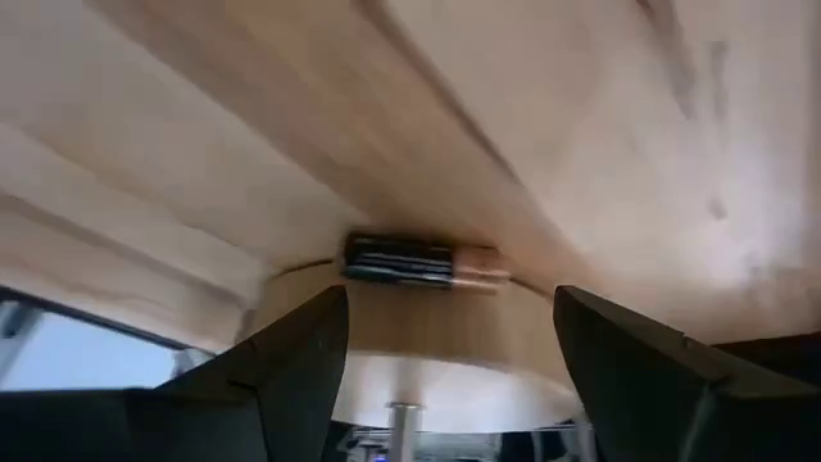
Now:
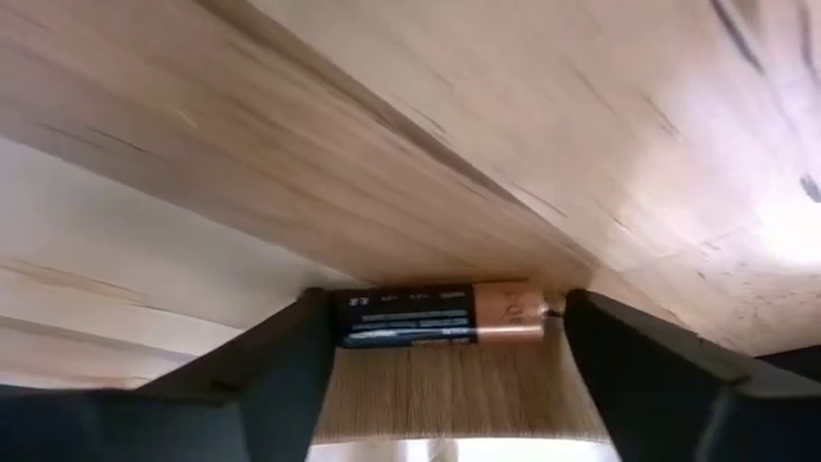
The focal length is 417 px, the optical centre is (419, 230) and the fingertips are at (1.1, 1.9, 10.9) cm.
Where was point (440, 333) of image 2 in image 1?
[423, 277]
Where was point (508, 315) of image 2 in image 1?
[478, 271]
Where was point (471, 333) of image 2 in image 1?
[447, 281]
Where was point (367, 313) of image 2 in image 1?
[370, 251]
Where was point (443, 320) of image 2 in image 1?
[428, 266]
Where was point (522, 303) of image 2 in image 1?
[490, 264]
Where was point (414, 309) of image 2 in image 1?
[408, 255]
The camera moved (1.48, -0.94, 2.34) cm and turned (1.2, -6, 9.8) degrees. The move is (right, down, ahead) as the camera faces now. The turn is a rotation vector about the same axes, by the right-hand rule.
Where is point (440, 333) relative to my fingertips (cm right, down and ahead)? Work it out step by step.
In image 1: (423, 277)
Lens distortion: small
Corrected for the turn = (423, 277) rotated by (-1.2, 6, -9.8) degrees = (476, 281)
Shift in y = 281 - 333 = -52 px
Pixels from centre = 281 - 230 = 51 px
Depth = (focal length * move down - pixels from centre * move ahead) / shift = (417 * (-0.94) - 51 * 2.34) / (-52) = (-391.98 - 119.34) / (-52) = -511.32 / (-52) = 9.8 cm
Right of the camera = (x - centre x) * depth / focal length = (440 - 419) * 9.8 / 417 = 0.5 cm
Down from the camera = (y - centre y) * depth / focal length = (333 - 230) * 9.8 / 417 = 2.4 cm
From the fingertips = (right, down, depth) - fingertips = (0.5, 2.4, 9.8) - (1.1, 1.9, 10.9) = (-0.6, 0.5, -1.1) cm
Between the fingers? yes
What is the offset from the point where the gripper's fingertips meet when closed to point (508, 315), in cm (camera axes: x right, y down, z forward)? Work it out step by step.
In image 1: (478, 271)
Lens distortion: small
Corrected for the turn = (478, 271) rotated by (-1.2, 6, -9.8) degrees = (530, 266)
Shift in y = 266 - 315 = -49 px
Pixels from centre = 266 - 230 = 36 px
Depth = (focal length * move down - pixels from centre * move ahead) / shift = (417 * (-0.94) - 36 * 2.34) / (-49) = (-391.98 - 84.24) / (-49) = -476.22 / (-49) = 9.7 cm
Right of the camera = (x - centre x) * depth / focal length = (508 - 419) * 9.7 / 417 = 2.1 cm
Down from the camera = (y - centre y) * depth / focal length = (315 - 230) * 9.7 / 417 = 2.0 cm
From the fingertips = (right, down, depth) - fingertips = (2.1, 2.0, 9.7) - (1.1, 1.9, 10.9) = (1.0, 0.1, -1.2) cm
Between the fingers? yes
